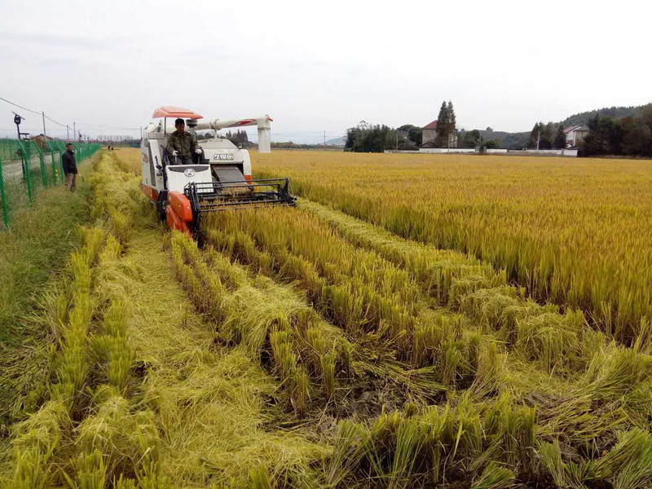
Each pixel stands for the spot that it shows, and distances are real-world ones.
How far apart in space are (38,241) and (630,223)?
28.0ft

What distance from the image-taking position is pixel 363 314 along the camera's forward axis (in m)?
3.35

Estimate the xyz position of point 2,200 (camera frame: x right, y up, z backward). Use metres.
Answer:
(-5.38, 0.73, -6.62)

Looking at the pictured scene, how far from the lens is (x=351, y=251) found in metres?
4.81

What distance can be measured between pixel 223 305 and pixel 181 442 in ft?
4.65

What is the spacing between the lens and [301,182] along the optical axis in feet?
39.2

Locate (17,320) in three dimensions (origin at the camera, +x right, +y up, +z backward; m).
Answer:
(-2.69, -0.66, -3.47)

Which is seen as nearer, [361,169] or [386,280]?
[386,280]

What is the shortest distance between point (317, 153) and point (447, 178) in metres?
36.3

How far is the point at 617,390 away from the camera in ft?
7.52

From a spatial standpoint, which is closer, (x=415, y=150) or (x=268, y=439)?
(x=268, y=439)

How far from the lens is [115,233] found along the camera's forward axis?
6367 mm

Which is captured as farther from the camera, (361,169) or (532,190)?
(361,169)

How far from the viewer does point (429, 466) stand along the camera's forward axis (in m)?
1.89

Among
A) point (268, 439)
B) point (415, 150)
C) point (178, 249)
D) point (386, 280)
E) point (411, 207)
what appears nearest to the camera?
point (268, 439)

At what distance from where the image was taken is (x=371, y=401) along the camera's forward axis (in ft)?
8.22

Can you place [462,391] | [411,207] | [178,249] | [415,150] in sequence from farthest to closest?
[415,150], [411,207], [178,249], [462,391]

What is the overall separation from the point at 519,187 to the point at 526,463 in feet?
33.6

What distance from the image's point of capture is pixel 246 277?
4.32 metres

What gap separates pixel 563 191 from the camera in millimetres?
9695

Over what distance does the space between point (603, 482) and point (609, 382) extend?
0.72 m

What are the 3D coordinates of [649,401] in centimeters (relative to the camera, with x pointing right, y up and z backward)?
(181, -87, -222)

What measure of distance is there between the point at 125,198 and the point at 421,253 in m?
7.68
